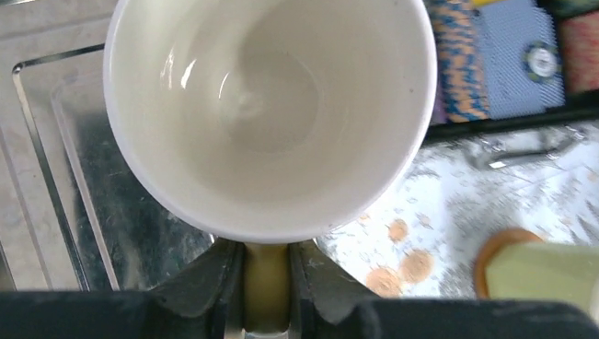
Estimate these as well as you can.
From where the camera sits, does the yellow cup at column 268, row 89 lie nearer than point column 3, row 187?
Yes.
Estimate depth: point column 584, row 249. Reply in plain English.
31.9 cm.
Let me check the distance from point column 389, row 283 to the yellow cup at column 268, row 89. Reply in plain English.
Looks like 27.7 cm.
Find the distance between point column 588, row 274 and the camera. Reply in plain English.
Close to 28.8 cm.
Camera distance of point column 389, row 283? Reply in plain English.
Roughly 36.7 cm from the viewpoint.
